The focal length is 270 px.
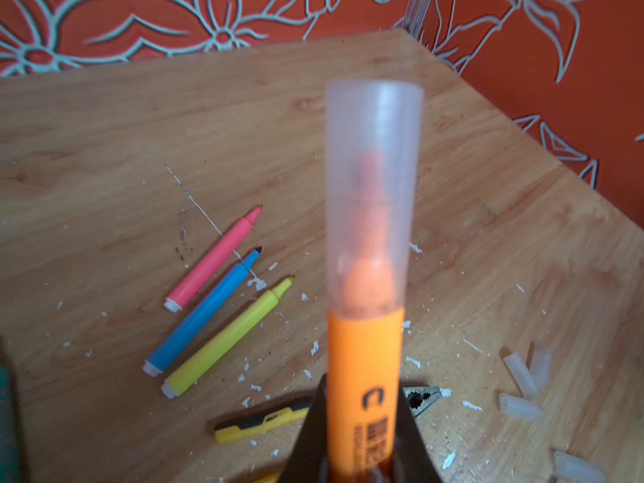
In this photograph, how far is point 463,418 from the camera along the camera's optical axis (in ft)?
0.76

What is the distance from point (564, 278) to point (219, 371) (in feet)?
1.33

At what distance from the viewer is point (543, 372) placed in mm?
248

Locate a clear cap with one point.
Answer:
[374,167]

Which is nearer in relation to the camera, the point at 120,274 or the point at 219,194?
the point at 120,274

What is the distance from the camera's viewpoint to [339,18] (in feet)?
1.79

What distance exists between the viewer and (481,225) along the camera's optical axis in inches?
13.45

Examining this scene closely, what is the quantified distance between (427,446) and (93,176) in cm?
39.7

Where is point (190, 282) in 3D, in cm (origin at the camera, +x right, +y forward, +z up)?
(-11.2, 25.1, -3.2)

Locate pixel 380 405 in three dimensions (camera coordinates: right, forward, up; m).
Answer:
(0.012, 0.053, -0.030)

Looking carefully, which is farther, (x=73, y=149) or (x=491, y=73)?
(x=491, y=73)

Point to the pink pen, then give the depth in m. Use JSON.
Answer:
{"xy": [215, 256], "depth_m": 0.266}

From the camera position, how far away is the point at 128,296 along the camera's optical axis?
252 millimetres

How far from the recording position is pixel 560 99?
46.5 centimetres

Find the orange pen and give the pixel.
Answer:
(364, 355)

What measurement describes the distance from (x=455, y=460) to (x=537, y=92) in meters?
0.62

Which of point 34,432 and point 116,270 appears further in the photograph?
point 116,270

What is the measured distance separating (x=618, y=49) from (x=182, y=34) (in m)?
0.70

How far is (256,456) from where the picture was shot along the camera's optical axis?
20.8cm

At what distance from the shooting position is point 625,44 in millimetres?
367
